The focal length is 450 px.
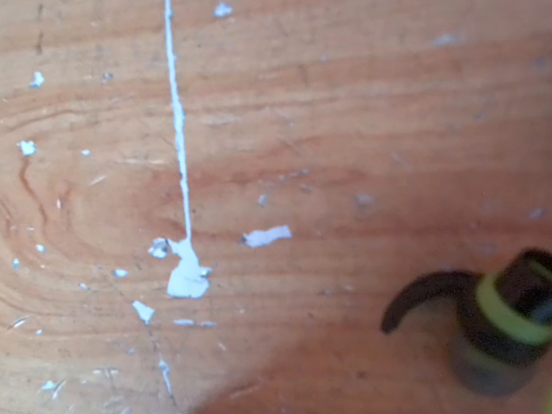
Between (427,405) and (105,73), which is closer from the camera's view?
(427,405)

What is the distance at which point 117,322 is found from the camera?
10.4 cm

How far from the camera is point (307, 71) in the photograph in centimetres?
10.5

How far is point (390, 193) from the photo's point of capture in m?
0.099

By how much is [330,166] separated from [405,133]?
0.016 metres

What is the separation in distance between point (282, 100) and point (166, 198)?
34 mm

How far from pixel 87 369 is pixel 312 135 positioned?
0.076 metres

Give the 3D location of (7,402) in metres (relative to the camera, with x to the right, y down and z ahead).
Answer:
(-0.072, 0.049, 0.105)

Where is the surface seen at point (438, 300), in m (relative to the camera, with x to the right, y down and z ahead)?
(0.030, 0.017, 0.094)

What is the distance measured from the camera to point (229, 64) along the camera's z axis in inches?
4.28

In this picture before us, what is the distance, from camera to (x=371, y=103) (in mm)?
102

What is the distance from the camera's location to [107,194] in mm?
109

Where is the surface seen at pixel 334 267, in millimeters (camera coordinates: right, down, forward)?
(11, 12, 98)

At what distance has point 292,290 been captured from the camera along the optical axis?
0.099 metres

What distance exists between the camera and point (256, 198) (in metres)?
0.103

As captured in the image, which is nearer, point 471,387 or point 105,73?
point 471,387

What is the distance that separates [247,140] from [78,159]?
46 mm

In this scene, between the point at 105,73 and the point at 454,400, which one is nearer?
the point at 454,400

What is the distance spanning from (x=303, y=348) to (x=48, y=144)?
8.3 cm

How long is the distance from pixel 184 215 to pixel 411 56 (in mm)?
58

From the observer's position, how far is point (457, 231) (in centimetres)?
9.6
